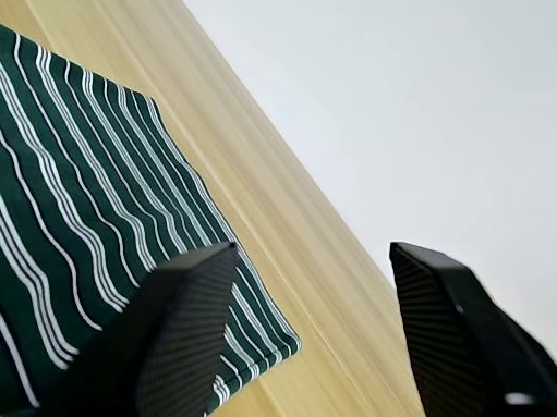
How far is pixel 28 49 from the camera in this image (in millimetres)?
231

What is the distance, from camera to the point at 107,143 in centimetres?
24.9

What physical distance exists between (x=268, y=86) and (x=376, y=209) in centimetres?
31.5

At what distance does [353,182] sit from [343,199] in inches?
1.45

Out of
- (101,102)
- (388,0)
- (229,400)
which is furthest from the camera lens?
(388,0)

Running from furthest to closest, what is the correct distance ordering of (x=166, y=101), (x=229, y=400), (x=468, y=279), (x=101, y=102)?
(x=166, y=101)
(x=101, y=102)
(x=229, y=400)
(x=468, y=279)

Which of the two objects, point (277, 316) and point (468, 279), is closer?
point (468, 279)

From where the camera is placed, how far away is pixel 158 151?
29.9 centimetres

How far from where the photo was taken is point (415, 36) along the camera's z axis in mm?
567

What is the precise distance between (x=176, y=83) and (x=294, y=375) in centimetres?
36.7

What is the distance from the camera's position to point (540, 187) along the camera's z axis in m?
0.521

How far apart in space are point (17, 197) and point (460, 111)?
59.6 centimetres

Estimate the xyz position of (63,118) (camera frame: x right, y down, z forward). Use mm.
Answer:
(-144, -60, 229)

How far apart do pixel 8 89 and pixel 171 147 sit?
0.130 meters

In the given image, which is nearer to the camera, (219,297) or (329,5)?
(219,297)

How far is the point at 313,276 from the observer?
1.324ft

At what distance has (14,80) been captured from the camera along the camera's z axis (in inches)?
8.30

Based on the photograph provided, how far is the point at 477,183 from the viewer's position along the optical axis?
549 mm

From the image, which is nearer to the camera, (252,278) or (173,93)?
(252,278)

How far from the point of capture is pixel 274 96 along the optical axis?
2.153 feet

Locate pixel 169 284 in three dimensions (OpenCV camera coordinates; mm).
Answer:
(-23, 16, 68)

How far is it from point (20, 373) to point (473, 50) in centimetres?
66.3

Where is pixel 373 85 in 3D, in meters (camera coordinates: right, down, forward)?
(0.167, -0.216, 0.594)
